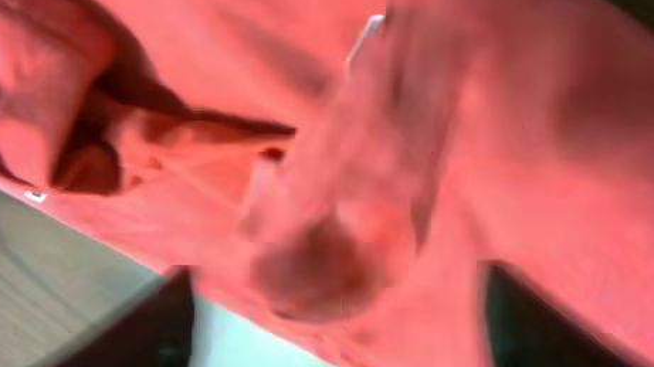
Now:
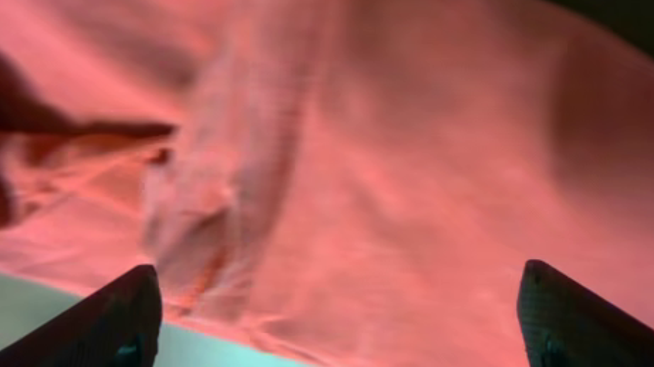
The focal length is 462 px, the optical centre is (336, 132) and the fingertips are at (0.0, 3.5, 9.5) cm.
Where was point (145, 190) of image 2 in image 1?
[250, 183]
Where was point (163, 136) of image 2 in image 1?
[283, 136]
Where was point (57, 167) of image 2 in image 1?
[170, 147]
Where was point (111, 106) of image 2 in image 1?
[229, 100]
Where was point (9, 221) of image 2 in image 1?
[115, 190]
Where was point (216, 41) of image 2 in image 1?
[352, 54]
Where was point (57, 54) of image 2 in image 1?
[189, 40]
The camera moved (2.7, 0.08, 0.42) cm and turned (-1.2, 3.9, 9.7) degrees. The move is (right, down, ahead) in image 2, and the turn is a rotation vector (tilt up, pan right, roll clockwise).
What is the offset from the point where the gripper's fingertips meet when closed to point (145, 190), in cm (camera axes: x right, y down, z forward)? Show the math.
Match in image 1: (250, 183)
Lens distortion: small
With the camera's turn undone = (250, 183) rotated by (1.2, -3.9, -9.7) degrees = (227, 191)
Disparity in x = 227 − 145 = 82 px
Pixels from centre = 227 − 336 = -109 px
Depth = (focal length × move right − pixels from centre × move ahead) ÷ disparity = (462 × 2.7 − (-109) × 0.42) ÷ 82 = (1247.4 − (-45.78)) ÷ 82 = 1293.18 ÷ 82 = 15.8 cm
Right of the camera = (x − centre x) × depth ÷ focal length = (145 − 336) × 15.8 ÷ 462 = -6.5 cm
Down from the camera = (y − centre y) × depth ÷ focal length = (190 − 132) × 15.8 ÷ 462 = 2.0 cm
From the fingertips = (right, down, depth) − fingertips = (-6.5, 2.0, 15.8) − (0.0, 3.5, 9.5) = (-6.5, -1.5, 6.3) cm
Between the fingers? no
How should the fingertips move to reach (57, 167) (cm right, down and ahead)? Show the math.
Match in image 1: (170, 147)
Lens distortion: small
With the camera's turn undone = (170, 147) rotated by (1.2, -3.9, -9.7) degrees = (138, 169)
Disparity in x = 138 − 57 = 81 px
Pixels from centre = 138 − 336 = -198 px
Depth = (focal length × move right − pixels from centre × move ahead) ÷ disparity = (462 × 2.7 − (-198) × 0.42) ÷ 81 = (1247.4 − (-83.16)) ÷ 81 = 1330.56 ÷ 81 = 16.4 cm
Right of the camera = (x − centre x) × depth ÷ focal length = (57 − 336) × 16.4 ÷ 462 = -9.9 cm
Down from the camera = (y − centre y) × depth ÷ focal length = (167 − 132) × 16.4 ÷ 462 = 1.2 cm
From the fingertips = (right, down, depth) − fingertips = (-9.9, 1.2, 16.4) − (0.0, 3.5, 9.5) = (-9.9, -2.3, 6.9) cm
Between the fingers? no
